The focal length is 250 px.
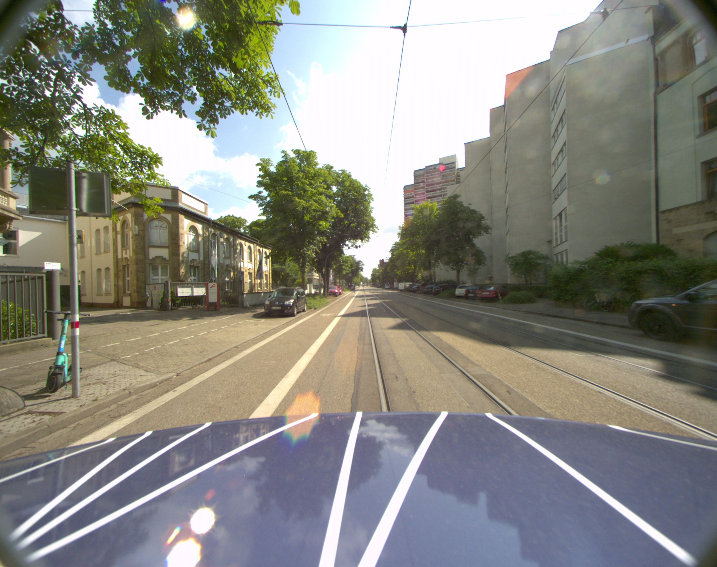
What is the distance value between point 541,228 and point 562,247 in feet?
18.3

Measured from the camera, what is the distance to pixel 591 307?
1196cm

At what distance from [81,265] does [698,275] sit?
4227 cm

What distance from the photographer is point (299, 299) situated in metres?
14.7

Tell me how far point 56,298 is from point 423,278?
74.8 metres

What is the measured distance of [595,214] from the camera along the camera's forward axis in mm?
20496

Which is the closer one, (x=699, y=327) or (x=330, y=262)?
(x=699, y=327)

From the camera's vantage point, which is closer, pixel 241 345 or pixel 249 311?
pixel 241 345

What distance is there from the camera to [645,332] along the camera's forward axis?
6.63 metres

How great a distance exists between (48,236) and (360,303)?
32.1 metres

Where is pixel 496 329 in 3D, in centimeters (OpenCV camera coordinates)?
(481, 151, 888)

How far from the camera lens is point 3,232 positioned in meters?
10.4

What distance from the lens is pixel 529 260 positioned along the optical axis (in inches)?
994

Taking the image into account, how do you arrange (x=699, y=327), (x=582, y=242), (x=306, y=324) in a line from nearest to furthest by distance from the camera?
(x=699, y=327), (x=306, y=324), (x=582, y=242)

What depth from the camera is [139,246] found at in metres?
18.7

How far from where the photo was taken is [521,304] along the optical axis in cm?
1782

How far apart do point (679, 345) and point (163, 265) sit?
89.5 feet

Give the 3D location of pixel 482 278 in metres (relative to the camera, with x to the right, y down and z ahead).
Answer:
(20.61, -1.39, 42.46)

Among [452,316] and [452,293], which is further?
[452,293]

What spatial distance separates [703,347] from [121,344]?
1597 centimetres

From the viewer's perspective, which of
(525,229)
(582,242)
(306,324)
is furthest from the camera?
(525,229)

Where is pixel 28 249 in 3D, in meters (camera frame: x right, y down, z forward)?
(-31.88, -3.49, 24.22)

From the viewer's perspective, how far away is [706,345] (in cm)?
637
